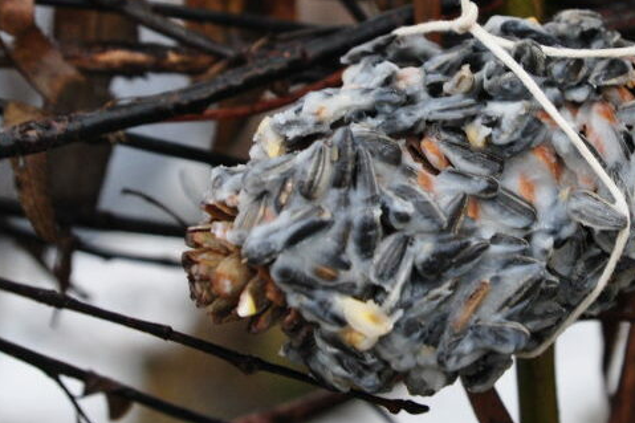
Between the pine cone at 460,202 and the curled dead leaf at 33,181, the greater distance from the camera belongs to the curled dead leaf.
